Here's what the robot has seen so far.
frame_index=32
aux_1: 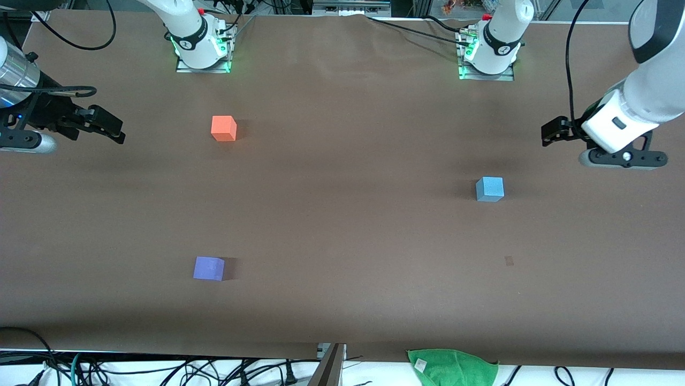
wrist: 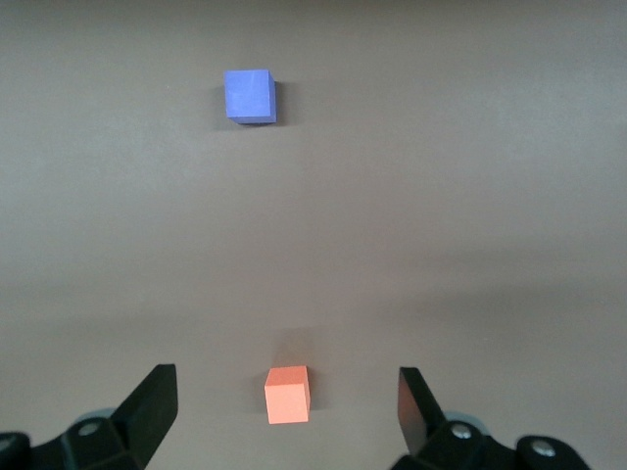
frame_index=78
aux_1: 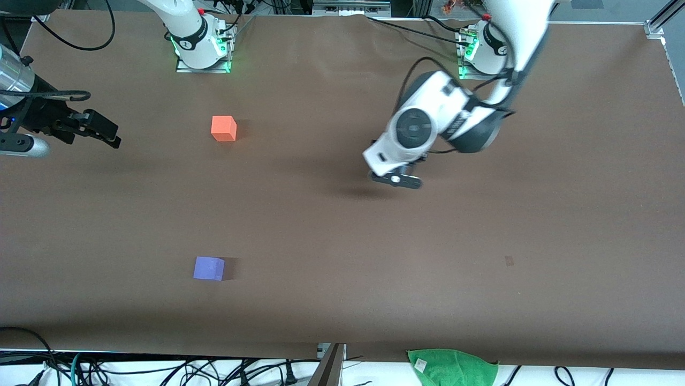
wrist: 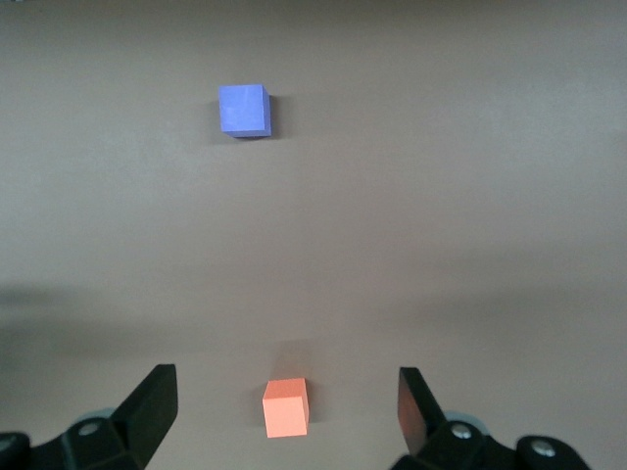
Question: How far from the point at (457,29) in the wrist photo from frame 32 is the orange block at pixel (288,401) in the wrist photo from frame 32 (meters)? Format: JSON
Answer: {"answer_m": 0.603}

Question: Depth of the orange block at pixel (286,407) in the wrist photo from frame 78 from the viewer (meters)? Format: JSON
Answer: {"answer_m": 0.569}

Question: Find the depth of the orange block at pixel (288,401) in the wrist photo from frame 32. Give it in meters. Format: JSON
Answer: {"answer_m": 0.575}

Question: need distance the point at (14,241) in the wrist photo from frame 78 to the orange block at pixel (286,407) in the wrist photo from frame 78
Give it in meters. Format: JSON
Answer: {"answer_m": 0.508}

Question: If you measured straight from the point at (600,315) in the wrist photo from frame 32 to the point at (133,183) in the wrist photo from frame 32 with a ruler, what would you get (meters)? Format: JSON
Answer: {"answer_m": 0.766}

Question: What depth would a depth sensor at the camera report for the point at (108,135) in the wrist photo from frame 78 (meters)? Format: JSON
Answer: {"answer_m": 0.577}

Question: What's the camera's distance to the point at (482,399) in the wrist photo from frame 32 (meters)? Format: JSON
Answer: {"answer_m": 0.626}

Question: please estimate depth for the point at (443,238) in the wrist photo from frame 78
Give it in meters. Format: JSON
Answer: {"answer_m": 0.586}

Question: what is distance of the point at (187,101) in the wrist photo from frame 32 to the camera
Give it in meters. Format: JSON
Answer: {"answer_m": 0.565}

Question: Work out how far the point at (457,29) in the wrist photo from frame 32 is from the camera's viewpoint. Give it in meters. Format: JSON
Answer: {"answer_m": 0.541}

